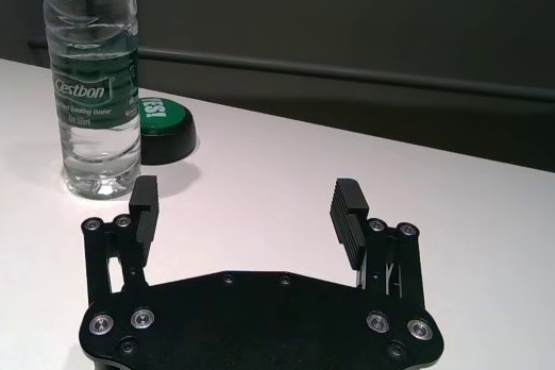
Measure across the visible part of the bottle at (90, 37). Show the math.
True size ~ 5.6 cm
Edges: (48, 39), (136, 35)
Size in pixels = sqrt((136 - 48)**2 + (39 - 35)**2) = 88 px
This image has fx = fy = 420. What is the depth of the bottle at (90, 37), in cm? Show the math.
Distance = focal length * true size / size in pixels = 420 * 5.6 / 88 = 26.7 cm
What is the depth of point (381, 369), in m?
0.092
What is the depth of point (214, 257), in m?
0.283
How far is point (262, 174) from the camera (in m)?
0.373
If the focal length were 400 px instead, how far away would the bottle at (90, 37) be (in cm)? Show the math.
Distance = focal length * true size / size in pixels = 400 * 5.6 / 88 = 25.5 cm
